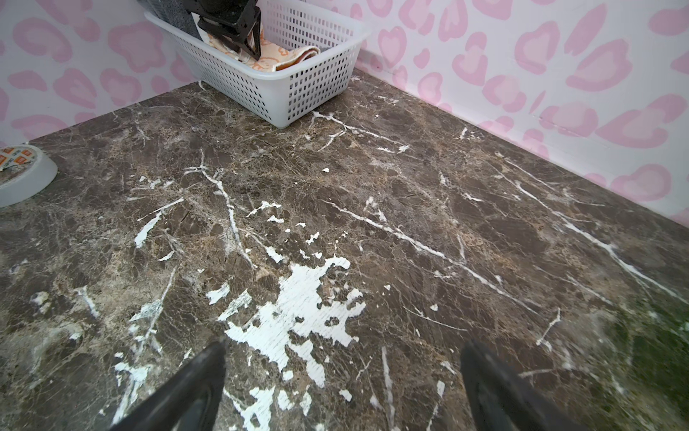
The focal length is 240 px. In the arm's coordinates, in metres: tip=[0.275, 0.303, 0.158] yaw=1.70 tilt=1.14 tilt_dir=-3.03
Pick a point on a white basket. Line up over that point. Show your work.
White basket: pixel (281, 94)
Where the gripper would land: (334, 390)
Error right in the picture ≈ -0.083 m
Error up in the picture ≈ 0.331 m
Picture right, in the arm's axes = (cos(yaw), sin(yaw)) = (cos(1.70), sin(1.70)) = (-0.129, 0.992)
Picture up, in the arm's axes = (-sin(yaw), cos(yaw)) = (-0.992, -0.129)
Move = error right × picture right + error up × picture up = -0.083 × (-0.129, 0.992) + 0.331 × (-0.992, -0.129) = (-0.318, -0.125) m
Target = tip + move = (0.275, 0.303) + (-0.318, -0.125) = (-0.043, 0.178) m
Length of the move = √((-0.318)² + (-0.125)²) = 0.342 m
Lined up before moving (within 0.02 m)? 0.342 ≥ 0.02, so no
